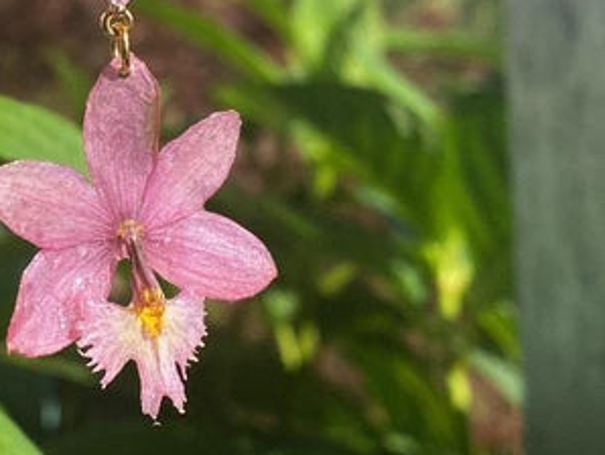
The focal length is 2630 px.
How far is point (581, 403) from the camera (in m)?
0.387
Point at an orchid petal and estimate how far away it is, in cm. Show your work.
Position in the image: (122, 137)
Edge pixels: (116, 224), (132, 57)
Span in pixels = √((132 − 116)² + (224 − 57)²) = 168 px
Real span ≈ 1.5 cm
Depth = focal length × real span / span in pixels = 2630 × 1.5 / 168 = 23.5 cm
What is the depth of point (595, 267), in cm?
38.5
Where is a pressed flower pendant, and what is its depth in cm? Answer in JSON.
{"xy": [128, 226], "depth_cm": 24.6}
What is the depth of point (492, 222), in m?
0.433
